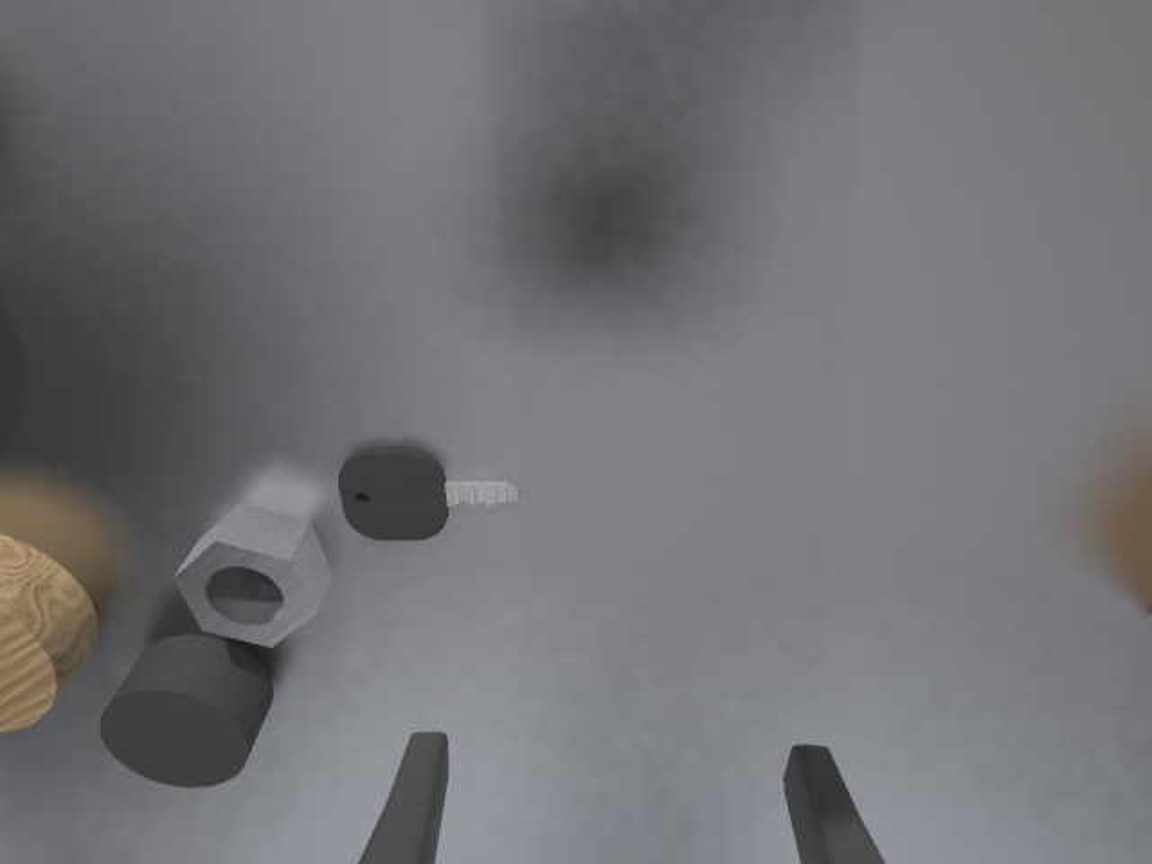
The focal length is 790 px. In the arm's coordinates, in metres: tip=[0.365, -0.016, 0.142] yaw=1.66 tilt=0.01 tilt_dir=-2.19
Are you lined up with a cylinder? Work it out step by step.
Cylinder: pixel (188, 711)
Going straight down, the gripper lands at: (606, 435)
Error right in the image ≈ -0.113 m
Error up in the image ≈ -0.083 m
Image right, in the arm's axes = (cos(yaw), sin(yaw)) = (cos(1.66), sin(1.66)) = (-0.089, 0.996)
Image up, in the arm's axes = (-sin(yaw), cos(yaw)) = (-0.996, -0.089)
Move = error right × image right + error up × image up = -0.113 × (-0.089, 0.996) + (-0.083) × (-0.996, -0.089) = (0.093, -0.105) m
Goal = tip + move = (0.365, -0.016) + (0.093, -0.105) = (0.458, -0.121) m
Distance to move = √(0.093² + (-0.105)²) = 0.140 m
Lined up (within 0.02 m)? 0.140 ≥ 0.02, so no
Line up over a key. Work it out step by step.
Key: pixel (407, 494)
Going straight down, the gripper lands at: (606, 435)
Error right in the image ≈ -0.051 m
Error up in the image ≈ -0.019 m
Image right, in the arm's axes = (cos(yaw), sin(yaw)) = (cos(1.66), sin(1.66)) = (-0.089, 0.996)
Image up, in the arm's axes = (-sin(yaw), cos(yaw)) = (-0.996, -0.089)
Move = error right × image right + error up × image up = -0.051 × (-0.089, 0.996) + (-0.019) × (-0.996, -0.089) = (0.023, -0.049) m
Goal = tip + move = (0.365, -0.016) + (0.023, -0.049) = (0.388, -0.065) m
Distance to move = √(0.023² + (-0.049)²) = 0.054 m
Already lined up (within 0.02 m)? 0.054 ≥ 0.02, so no
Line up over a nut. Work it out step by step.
Nut: pixel (243, 594)
Going straight down, the gripper lands at: (606, 435)
Error right in the image ≈ -0.097 m
Error up in the image ≈ -0.052 m
Image right, in the arm's axes = (cos(yaw), sin(yaw)) = (cos(1.66), sin(1.66)) = (-0.089, 0.996)
Image up, in the arm's axes = (-sin(yaw), cos(yaw)) = (-0.996, -0.089)
Move = error right × image right + error up × image up = -0.097 × (-0.089, 0.996) + (-0.052) × (-0.996, -0.089) = (0.060, -0.092) m
Goal = tip + move = (0.365, -0.016) + (0.060, -0.092) = (0.425, -0.108) m
Distance to move = √(0.060² + (-0.092)²) = 0.110 m
Already lined up (within 0.02 m)? 0.110 ≥ 0.02, so no
